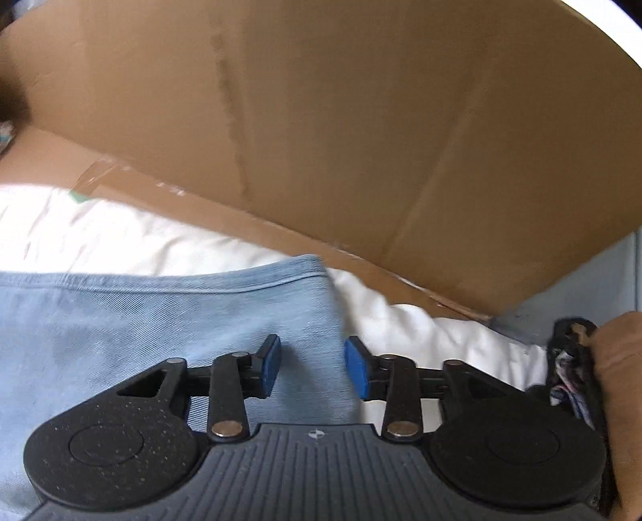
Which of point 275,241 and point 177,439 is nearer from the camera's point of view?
point 177,439

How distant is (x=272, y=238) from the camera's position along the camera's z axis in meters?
0.233

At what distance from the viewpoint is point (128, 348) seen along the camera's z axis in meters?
0.143

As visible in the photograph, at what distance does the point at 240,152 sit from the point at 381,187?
0.343 ft

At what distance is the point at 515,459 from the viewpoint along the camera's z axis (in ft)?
0.132

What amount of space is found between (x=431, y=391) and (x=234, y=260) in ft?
0.531

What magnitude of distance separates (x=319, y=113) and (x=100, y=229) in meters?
0.206

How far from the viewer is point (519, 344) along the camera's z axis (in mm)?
201

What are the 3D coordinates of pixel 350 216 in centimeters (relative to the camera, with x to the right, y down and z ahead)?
(2.2, -3.6, 19.8)

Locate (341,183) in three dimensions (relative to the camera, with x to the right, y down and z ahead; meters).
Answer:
(0.015, -0.053, 0.178)

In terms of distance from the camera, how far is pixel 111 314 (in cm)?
16.0

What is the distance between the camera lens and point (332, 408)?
13.8cm

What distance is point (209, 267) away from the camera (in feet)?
0.665

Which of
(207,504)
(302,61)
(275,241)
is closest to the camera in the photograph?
(207,504)

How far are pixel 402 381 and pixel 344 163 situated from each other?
126 mm

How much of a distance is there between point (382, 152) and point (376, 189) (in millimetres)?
27

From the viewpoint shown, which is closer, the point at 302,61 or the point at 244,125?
the point at 302,61

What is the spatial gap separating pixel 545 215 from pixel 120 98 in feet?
1.153

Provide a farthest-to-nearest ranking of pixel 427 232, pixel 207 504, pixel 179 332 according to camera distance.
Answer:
pixel 427 232
pixel 179 332
pixel 207 504

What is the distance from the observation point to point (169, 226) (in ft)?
0.718

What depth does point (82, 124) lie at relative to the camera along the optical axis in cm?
26.6

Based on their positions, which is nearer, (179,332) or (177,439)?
(177,439)

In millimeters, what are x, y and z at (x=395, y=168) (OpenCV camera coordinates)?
(42, -54, 149)
